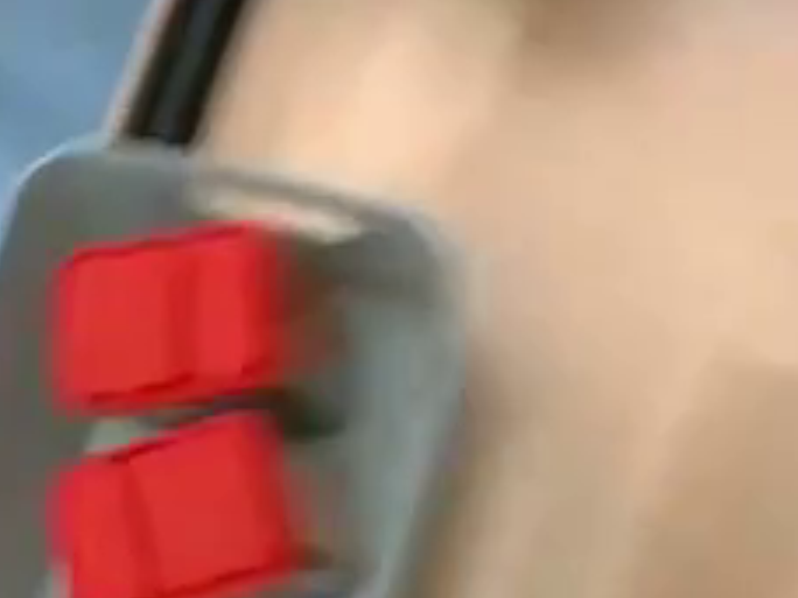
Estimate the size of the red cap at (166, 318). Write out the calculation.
Actual size ≈ 6.5 cm
Edges: (55, 334), (284, 303)
Apparent size = √((284 - 55)² + (334 - 303)²) = 231 px
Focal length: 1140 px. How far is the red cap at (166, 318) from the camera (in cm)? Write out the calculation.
Distance = focal length × actual size / apparent size = 1140 × 6.5 / 231 = 32.1 cm
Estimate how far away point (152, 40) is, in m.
0.40
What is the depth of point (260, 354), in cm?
29.7
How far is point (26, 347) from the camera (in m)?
0.34
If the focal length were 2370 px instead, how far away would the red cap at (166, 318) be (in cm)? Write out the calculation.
Distance = focal length × actual size / apparent size = 2370 × 6.5 / 231 = 66.7 cm
